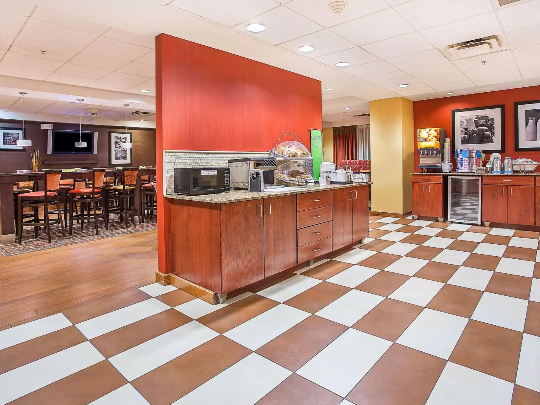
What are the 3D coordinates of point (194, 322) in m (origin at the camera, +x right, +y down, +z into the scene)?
(-0.58, 0.93, 2.68)

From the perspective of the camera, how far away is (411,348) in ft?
7.20

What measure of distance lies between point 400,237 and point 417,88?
3.01m

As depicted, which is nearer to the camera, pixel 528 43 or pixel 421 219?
pixel 528 43

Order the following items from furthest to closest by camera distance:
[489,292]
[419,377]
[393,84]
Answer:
1. [393,84]
2. [489,292]
3. [419,377]

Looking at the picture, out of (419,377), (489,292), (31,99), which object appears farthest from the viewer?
(31,99)

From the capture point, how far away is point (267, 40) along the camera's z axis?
12.7 feet

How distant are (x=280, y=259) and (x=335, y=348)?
136 cm

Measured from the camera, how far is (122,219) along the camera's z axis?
7311 millimetres

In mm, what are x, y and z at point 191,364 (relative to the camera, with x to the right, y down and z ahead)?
(-482, 994, 2118)

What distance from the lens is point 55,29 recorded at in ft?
12.8

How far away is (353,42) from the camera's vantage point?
3.99 metres

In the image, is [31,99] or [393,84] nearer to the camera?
[393,84]

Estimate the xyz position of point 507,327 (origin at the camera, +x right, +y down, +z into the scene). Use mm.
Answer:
(1746, 921, 2443)

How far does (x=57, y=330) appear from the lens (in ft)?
8.61

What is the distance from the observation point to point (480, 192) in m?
6.24

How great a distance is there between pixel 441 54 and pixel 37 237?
699 cm

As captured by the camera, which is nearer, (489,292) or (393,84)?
(489,292)

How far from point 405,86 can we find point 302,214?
4037 mm

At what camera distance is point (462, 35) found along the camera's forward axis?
382cm

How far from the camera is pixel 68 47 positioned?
14.7ft

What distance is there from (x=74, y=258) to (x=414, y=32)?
502 cm

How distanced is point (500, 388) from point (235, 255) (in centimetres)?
204
